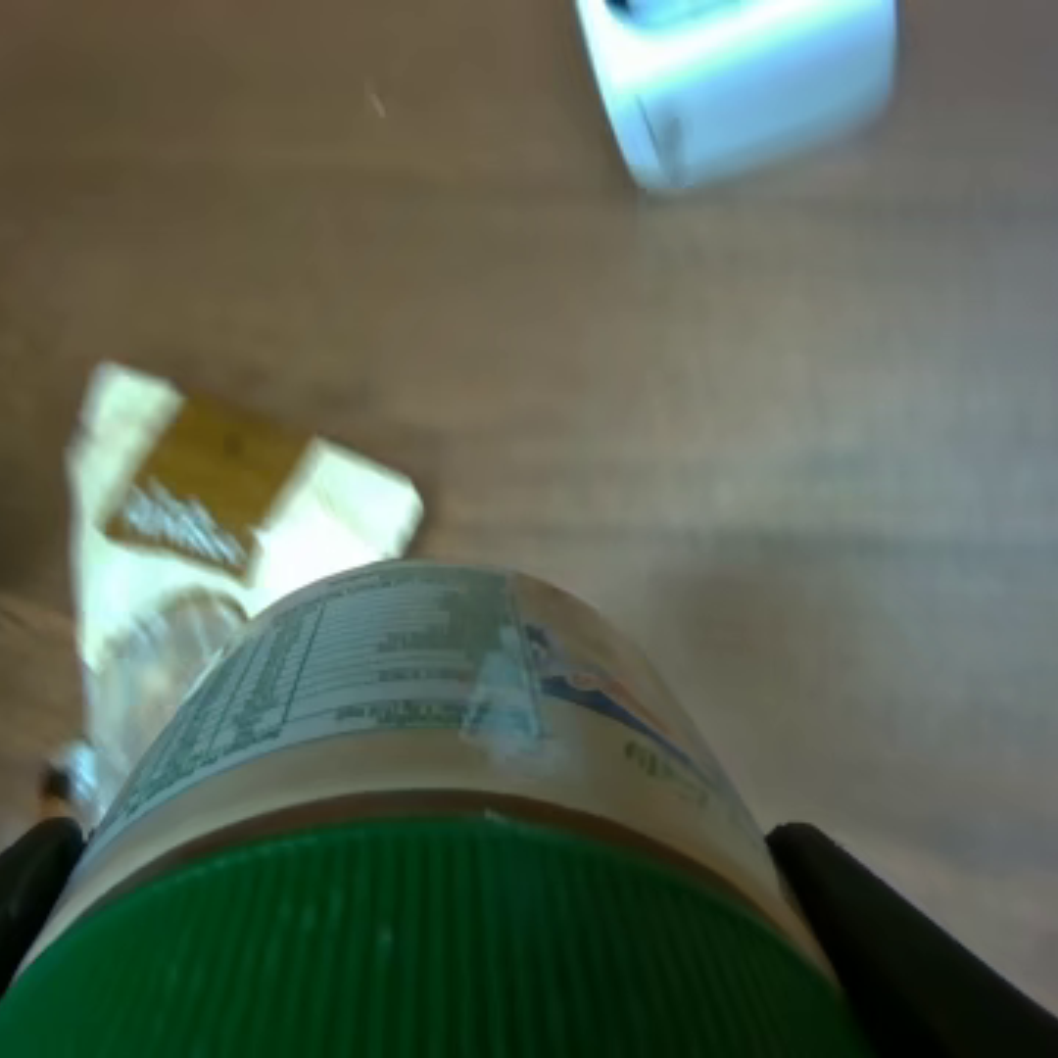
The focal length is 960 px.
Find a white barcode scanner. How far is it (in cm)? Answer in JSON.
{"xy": [742, 77], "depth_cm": 29.7}
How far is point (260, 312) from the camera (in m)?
0.411
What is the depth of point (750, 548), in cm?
32.9
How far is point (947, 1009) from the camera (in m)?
0.062
